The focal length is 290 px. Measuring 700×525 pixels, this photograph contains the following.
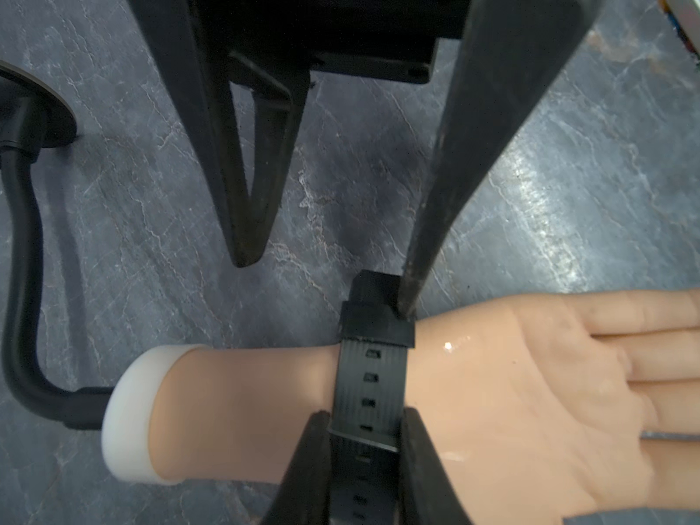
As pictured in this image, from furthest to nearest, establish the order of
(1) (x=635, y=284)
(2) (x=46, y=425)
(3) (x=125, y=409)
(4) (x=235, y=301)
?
(2) (x=46, y=425) → (4) (x=235, y=301) → (1) (x=635, y=284) → (3) (x=125, y=409)

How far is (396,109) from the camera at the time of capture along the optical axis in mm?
163

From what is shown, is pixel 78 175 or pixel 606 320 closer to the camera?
pixel 606 320

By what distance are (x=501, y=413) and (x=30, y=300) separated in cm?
22.5

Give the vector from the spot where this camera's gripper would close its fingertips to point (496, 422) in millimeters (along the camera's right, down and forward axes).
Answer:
(48, 3, 6)

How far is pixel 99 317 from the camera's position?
0.197 meters

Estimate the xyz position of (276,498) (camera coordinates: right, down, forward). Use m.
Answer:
(-0.016, 0.048, 0.066)

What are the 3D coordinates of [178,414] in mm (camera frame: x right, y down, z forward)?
(-58, 48, 103)

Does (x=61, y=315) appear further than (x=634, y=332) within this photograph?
Yes

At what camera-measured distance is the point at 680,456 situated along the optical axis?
102mm

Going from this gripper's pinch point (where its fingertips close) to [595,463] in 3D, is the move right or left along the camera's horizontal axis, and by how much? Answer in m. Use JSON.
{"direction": "right", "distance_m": 0.083}

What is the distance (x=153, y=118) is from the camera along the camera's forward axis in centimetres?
20.4

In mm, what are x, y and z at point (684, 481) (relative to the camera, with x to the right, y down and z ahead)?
(115, 71, 99)

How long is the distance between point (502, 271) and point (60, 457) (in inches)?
11.20

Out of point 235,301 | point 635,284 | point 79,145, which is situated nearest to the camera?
point 635,284

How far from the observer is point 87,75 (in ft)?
0.737

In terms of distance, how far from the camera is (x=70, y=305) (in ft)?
0.668

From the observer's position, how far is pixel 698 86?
131mm

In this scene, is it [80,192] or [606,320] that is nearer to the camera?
[606,320]

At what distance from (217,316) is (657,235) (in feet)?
0.738

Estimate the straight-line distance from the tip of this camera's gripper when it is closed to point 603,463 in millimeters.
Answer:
88

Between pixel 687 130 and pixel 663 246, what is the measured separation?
2.04 inches

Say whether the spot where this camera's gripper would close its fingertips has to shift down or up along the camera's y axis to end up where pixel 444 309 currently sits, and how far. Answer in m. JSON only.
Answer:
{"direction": "up", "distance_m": 0.027}

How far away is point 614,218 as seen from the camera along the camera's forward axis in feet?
0.436

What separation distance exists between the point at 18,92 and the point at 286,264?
0.178 m

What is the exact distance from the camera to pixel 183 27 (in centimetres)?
6.2

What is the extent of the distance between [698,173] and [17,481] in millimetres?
414
